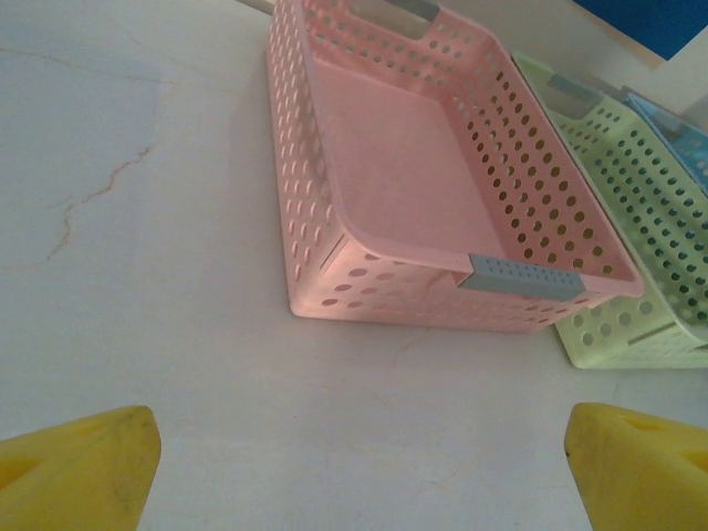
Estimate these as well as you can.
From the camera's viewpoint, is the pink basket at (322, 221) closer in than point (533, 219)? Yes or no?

yes

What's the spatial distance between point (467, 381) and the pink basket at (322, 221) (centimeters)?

14.1 cm

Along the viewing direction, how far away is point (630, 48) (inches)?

19.7 in

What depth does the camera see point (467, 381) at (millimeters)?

266 mm

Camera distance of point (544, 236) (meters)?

0.313 m

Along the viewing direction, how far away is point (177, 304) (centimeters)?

21.2 cm

